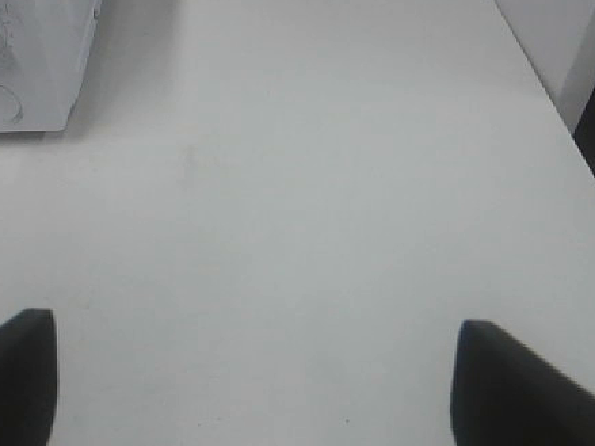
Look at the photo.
Q: Can you tell me whether the spot at (357, 289) or the spot at (349, 67) is closer to the camera?
A: the spot at (357, 289)
Q: I want to know how far the spot at (117, 186) is from the camera.
A: 48.9 cm
Q: In this picture, how far from the camera is the spot at (397, 210)?
A: 48.2 cm
